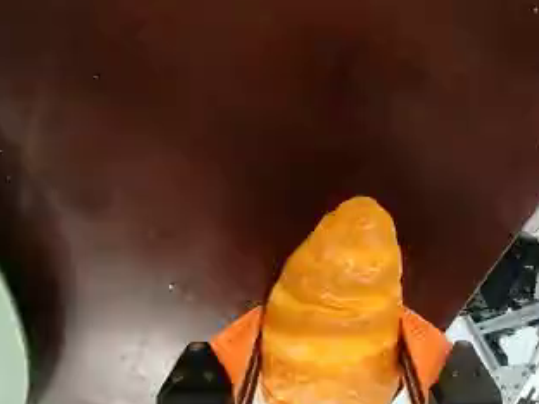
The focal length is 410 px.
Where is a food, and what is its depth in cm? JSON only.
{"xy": [336, 301], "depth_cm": 16.3}
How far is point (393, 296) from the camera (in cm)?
16.7
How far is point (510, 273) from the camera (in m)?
0.635
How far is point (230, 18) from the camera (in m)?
0.152
